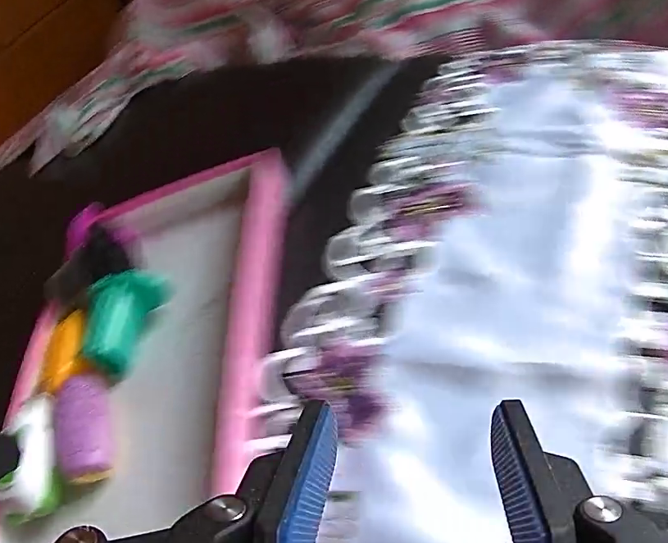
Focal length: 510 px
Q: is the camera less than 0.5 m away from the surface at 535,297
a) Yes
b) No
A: a
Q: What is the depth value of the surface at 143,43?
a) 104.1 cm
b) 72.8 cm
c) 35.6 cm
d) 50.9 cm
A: b
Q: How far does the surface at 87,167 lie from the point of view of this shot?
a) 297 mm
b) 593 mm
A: b
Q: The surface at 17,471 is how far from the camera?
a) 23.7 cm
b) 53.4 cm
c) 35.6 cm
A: a
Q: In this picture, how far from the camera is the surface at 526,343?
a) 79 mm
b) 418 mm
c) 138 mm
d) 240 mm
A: d
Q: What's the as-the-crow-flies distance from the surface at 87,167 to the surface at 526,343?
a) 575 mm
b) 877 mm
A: a
